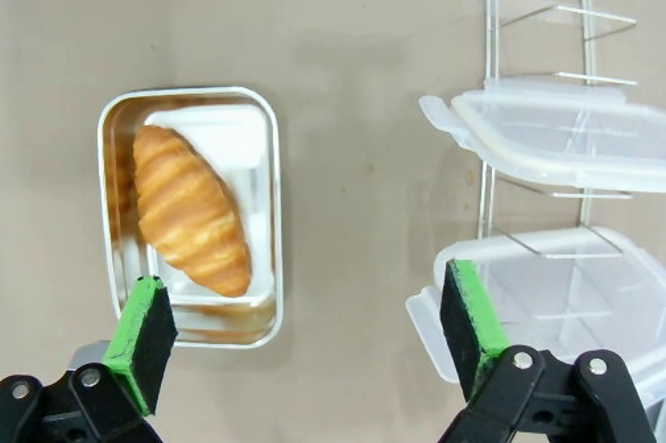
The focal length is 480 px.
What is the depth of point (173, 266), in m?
0.351
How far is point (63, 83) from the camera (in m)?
0.367
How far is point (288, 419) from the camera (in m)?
0.399
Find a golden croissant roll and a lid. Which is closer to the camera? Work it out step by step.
Golden croissant roll: at (190, 224), depth ≈ 32.9 cm
Lid: at (586, 294), depth ≈ 28.6 cm
Depths: 28.6 < 32.9
Closer to the camera: lid
